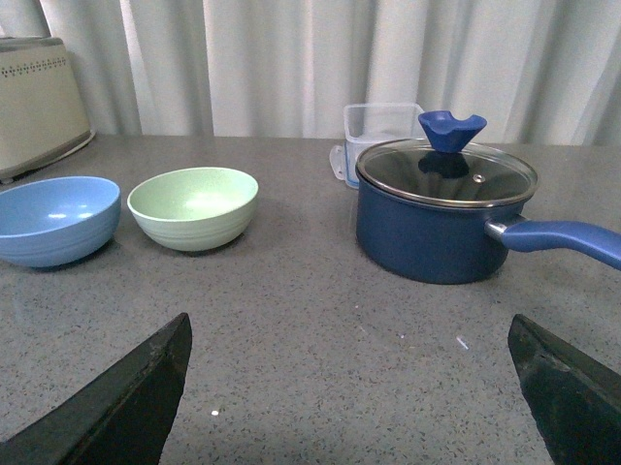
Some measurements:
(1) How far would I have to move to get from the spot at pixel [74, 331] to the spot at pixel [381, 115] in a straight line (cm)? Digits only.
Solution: 60.2
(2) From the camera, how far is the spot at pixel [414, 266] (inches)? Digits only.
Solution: 13.9
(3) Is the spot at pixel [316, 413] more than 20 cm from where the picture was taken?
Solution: yes
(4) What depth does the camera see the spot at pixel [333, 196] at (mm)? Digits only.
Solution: 526
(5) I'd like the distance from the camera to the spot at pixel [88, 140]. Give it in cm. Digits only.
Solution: 73.1
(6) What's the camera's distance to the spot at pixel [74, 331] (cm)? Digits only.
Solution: 30.6
